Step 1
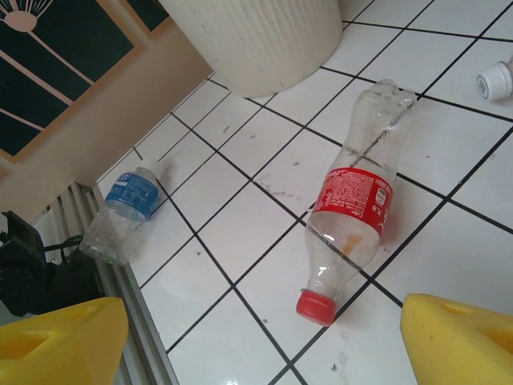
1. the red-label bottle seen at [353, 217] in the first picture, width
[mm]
58mm, roughly.
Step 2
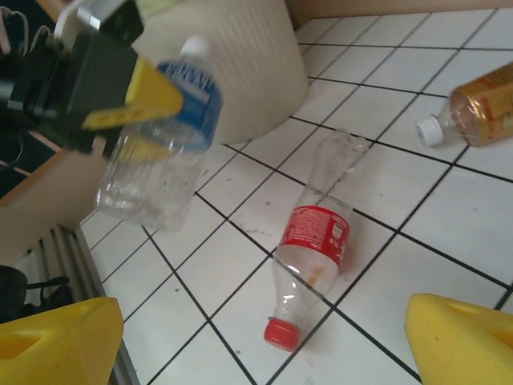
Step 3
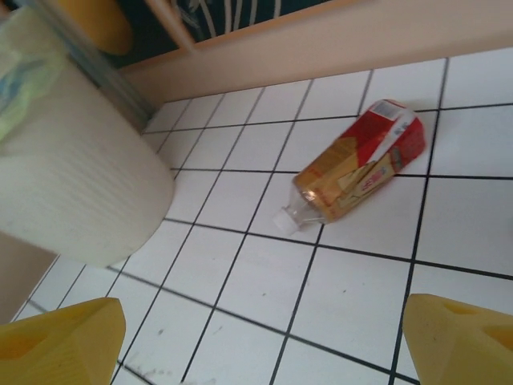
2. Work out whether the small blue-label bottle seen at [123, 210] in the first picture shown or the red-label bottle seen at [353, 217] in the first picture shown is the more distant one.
The small blue-label bottle is the farther one.
